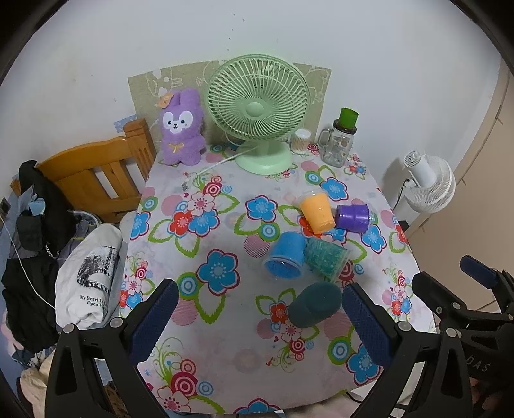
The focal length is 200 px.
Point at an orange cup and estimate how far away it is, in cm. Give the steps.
Pixel: (318, 212)
Edges: (305, 219), (331, 207)
Span in pixels = √((331 − 305)² + (219 − 207)²) = 29 px
Real span ≈ 6.3 cm
Depth = focal length × real span / span in pixels = 200 × 6.3 / 29 = 43.4 cm
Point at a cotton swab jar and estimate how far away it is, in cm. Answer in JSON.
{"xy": [300, 140], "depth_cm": 57.0}
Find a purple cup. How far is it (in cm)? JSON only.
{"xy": [353, 217], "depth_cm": 40.6}
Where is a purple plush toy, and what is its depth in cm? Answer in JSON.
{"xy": [181, 129], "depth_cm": 46.9}
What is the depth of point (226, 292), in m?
0.358
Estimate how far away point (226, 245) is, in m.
0.416
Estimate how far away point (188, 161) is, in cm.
54.4
